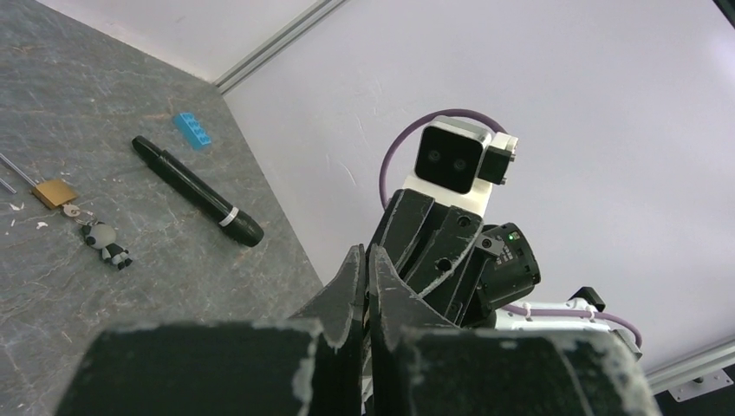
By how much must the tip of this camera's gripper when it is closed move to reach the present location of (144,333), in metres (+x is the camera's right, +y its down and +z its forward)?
(-0.018, -0.007, -0.116)

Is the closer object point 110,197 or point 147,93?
point 110,197

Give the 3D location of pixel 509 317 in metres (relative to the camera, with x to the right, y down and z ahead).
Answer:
(0.138, 0.110, 0.380)

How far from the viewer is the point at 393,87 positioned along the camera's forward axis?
2.725 feet

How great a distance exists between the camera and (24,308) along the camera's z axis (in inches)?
12.33

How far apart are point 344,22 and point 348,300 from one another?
88.5 centimetres

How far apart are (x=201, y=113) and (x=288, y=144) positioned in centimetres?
20.3

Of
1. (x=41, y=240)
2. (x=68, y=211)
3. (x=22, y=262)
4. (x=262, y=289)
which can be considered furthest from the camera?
(x=262, y=289)

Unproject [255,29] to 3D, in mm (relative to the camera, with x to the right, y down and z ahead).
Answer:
(-262, -397, 823)

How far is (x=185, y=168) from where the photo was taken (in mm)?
555

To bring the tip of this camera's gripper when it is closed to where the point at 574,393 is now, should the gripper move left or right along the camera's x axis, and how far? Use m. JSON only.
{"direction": "right", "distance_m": 0.018}

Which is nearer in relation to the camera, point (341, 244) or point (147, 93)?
point (147, 93)

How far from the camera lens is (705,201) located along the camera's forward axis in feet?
2.287

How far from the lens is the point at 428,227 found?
0.228 m

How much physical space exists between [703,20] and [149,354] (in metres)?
0.982

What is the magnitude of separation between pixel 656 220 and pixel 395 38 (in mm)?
647

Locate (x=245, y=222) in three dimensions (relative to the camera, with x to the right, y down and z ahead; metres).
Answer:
(-0.207, 0.020, 0.606)

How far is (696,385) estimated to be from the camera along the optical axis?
78.5 cm

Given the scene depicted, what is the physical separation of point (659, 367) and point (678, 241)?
0.251 meters

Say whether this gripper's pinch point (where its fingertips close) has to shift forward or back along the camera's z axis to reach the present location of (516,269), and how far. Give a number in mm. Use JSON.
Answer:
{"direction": "forward", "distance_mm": 148}

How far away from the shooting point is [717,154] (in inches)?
27.15

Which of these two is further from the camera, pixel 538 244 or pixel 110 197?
pixel 538 244

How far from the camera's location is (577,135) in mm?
746

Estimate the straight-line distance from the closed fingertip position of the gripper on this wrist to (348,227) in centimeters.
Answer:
71.3

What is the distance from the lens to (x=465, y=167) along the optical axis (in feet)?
0.807

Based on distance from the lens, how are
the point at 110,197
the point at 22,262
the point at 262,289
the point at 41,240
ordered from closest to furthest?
the point at 22,262 → the point at 41,240 → the point at 110,197 → the point at 262,289

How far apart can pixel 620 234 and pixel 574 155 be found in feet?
0.587
